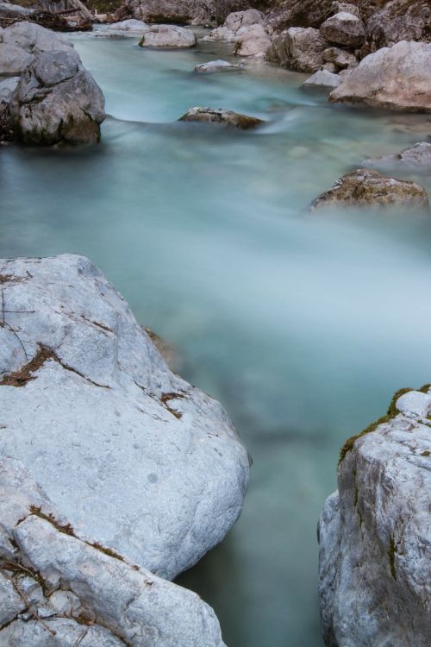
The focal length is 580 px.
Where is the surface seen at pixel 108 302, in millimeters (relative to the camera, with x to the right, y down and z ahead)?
(-736, -145, 3967)

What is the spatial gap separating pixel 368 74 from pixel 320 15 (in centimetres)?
893

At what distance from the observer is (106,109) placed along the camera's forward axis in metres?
14.2

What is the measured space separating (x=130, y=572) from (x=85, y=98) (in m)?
10.7

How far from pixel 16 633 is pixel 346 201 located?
310 inches

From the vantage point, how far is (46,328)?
3.35m

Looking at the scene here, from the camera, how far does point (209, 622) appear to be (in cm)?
201

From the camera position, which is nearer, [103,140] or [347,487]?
[347,487]

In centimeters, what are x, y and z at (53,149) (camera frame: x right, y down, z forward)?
(-313, -336, 1120)

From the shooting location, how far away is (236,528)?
400 cm

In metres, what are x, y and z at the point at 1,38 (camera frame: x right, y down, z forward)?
(-6.26, -8.33, 16.91)

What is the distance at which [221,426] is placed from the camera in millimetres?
4027

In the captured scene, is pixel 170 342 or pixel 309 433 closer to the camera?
pixel 309 433

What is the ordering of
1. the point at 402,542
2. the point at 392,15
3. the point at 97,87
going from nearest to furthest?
1. the point at 402,542
2. the point at 97,87
3. the point at 392,15

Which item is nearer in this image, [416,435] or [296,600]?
[416,435]

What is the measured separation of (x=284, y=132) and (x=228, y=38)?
16372 millimetres

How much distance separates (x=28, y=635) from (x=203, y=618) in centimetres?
57

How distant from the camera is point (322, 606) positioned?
3.00m

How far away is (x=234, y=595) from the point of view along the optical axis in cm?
353

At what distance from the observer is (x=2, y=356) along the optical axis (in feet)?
10.4

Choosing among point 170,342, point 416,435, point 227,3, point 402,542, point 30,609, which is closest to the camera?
point 30,609

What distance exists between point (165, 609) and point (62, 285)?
7.79ft

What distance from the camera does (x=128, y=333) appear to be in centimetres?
392
